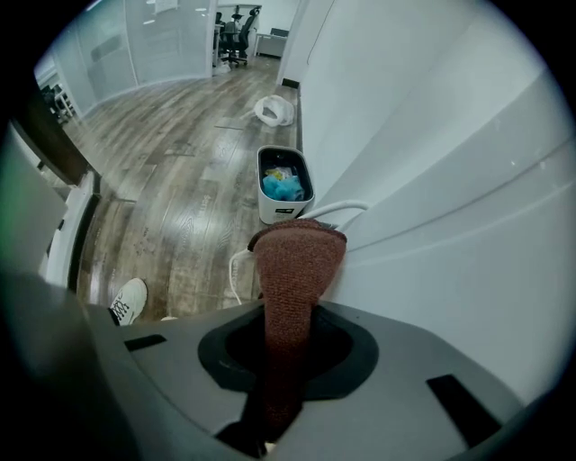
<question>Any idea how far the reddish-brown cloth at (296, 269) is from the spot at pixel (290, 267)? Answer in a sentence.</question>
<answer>From the reddish-brown cloth at (296, 269) to the spot at pixel (290, 267) it is 0.4 centimeters.</answer>
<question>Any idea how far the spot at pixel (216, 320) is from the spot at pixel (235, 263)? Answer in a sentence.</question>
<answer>From the spot at pixel (216, 320) to the spot at pixel (235, 263) it is 42.5 centimeters.</answer>
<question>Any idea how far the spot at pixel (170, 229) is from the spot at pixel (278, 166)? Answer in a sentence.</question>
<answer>From the spot at pixel (170, 229) to the spot at pixel (278, 166) it is 48.4 centimeters.</answer>
